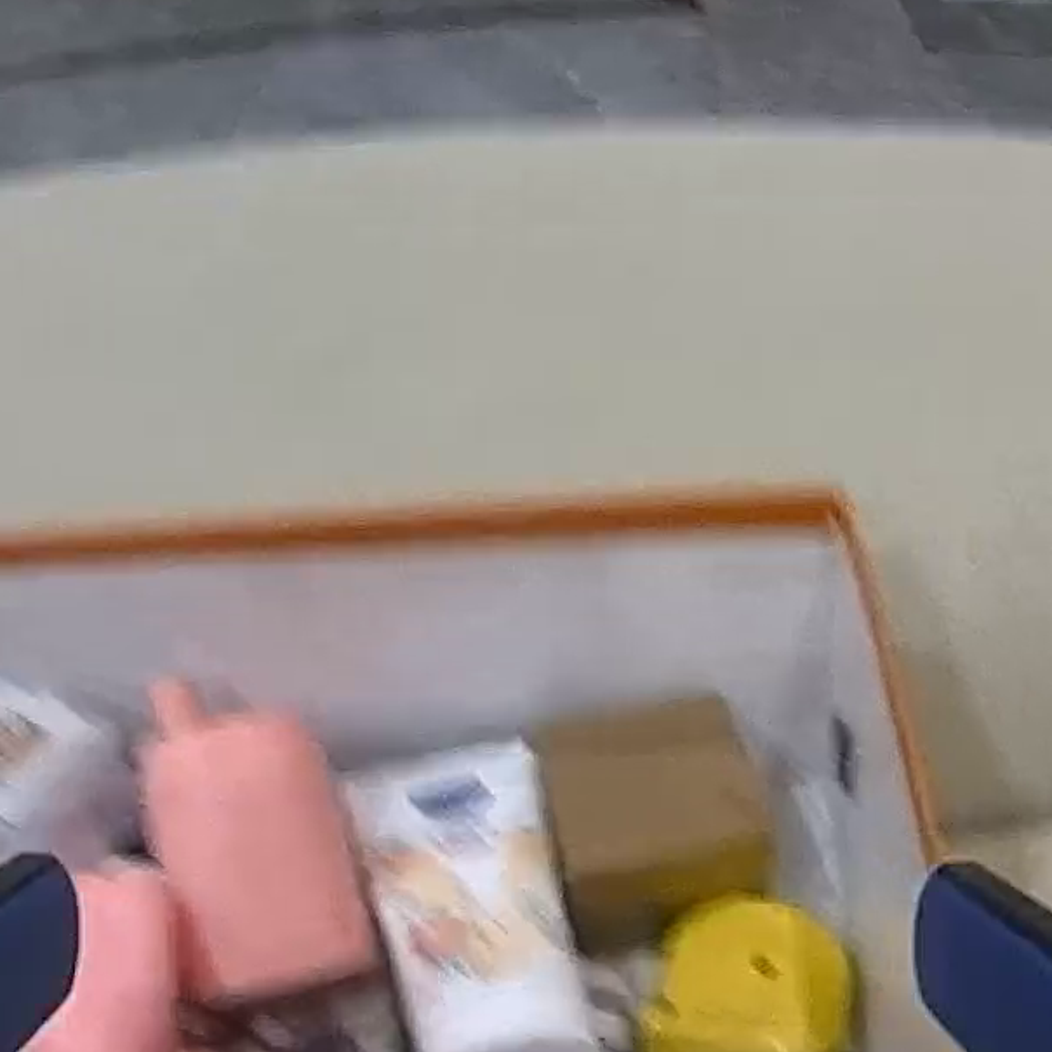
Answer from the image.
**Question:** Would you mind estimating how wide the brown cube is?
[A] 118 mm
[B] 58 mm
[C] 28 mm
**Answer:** B

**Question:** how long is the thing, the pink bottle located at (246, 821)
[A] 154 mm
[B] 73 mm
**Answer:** B

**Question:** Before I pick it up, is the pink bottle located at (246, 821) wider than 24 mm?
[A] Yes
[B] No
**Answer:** A

